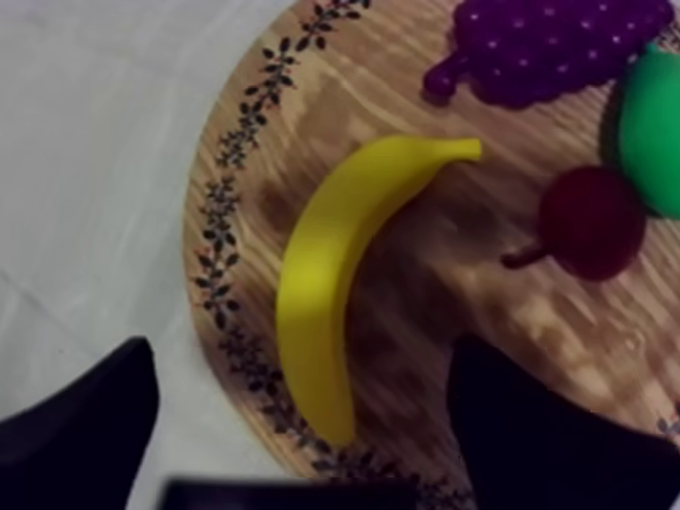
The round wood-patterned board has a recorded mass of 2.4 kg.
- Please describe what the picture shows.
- A yellow banana, a bunch of purple grapes, a dark red fruit with a stem and a partly visible green object rest on a round wood-patterned surface with a dark leafy border, with black gripper fingers at the lower edge.
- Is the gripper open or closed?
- Open
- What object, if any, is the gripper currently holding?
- Nothing
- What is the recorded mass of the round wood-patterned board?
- The recorded mass of the board is 2.4 kg.
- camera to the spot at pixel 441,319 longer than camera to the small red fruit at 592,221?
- Yes.
